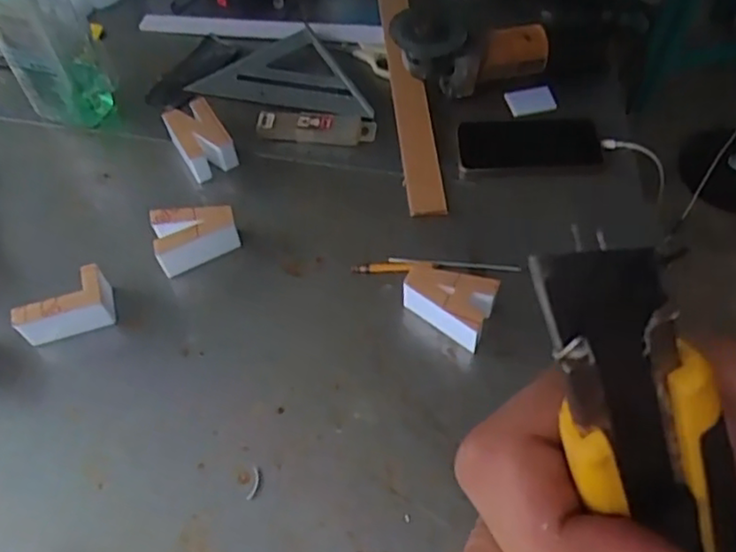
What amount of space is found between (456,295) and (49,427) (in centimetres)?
40.3

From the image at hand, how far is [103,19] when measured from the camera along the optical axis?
100.7cm

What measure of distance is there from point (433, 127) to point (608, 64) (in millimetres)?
287

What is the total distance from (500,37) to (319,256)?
35.1 cm

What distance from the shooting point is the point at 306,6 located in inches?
41.22

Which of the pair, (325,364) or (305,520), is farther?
(325,364)

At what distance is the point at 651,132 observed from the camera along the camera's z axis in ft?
5.49

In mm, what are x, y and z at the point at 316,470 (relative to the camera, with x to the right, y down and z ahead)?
(-45, 170, 591)

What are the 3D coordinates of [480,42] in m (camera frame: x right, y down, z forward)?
(0.135, -0.281, 0.808)

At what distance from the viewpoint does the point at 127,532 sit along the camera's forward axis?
0.57m

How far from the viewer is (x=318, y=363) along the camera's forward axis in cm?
65.0

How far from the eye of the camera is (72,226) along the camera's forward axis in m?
0.74

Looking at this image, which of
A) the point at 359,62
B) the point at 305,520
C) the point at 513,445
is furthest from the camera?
the point at 359,62

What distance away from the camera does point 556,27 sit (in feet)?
2.86

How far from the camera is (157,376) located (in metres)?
0.66

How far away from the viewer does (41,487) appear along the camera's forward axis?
0.59 meters

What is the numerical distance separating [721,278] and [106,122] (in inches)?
56.01

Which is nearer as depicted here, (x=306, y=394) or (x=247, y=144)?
(x=306, y=394)

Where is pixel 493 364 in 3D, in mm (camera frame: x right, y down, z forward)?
(119, 85, 642)

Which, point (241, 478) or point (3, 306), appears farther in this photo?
point (3, 306)

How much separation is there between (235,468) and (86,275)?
9.84 inches

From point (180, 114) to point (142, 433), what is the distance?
0.39 metres

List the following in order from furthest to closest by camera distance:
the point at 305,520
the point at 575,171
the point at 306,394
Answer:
the point at 575,171 > the point at 306,394 > the point at 305,520
